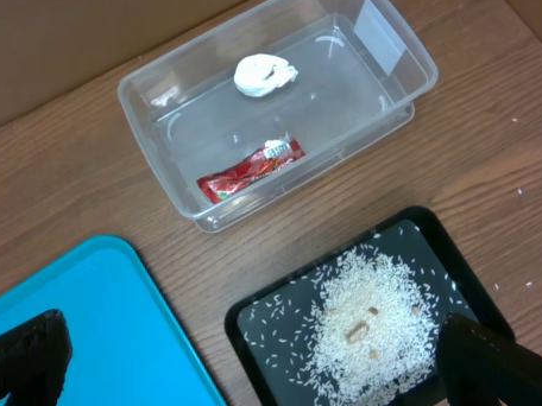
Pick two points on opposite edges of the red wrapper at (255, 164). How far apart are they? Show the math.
Real span ≈ 13.3 cm
Edges: (205, 192), (297, 142)
Span in pixels = sqrt((297 - 205)^2 + (192 - 142)^2) = 105 px
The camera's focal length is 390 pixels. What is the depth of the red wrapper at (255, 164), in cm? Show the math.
Distance = focal length * real span / span in pixels = 390 * 13.3 / 105 = 49.4 cm
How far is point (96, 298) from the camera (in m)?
0.478
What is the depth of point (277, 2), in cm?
46.2
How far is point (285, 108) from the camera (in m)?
0.522
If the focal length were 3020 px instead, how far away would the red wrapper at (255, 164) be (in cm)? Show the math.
Distance = focal length * real span / span in pixels = 3020 * 13.3 / 105 = 382.5 cm
